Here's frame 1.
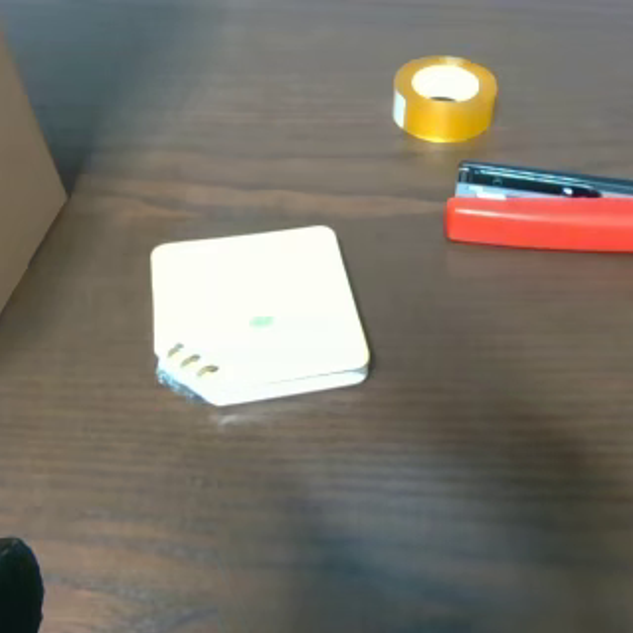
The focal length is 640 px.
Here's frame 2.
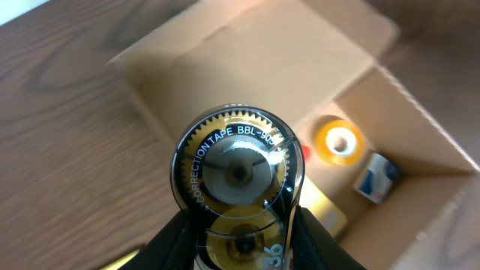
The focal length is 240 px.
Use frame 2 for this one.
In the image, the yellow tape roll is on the right.
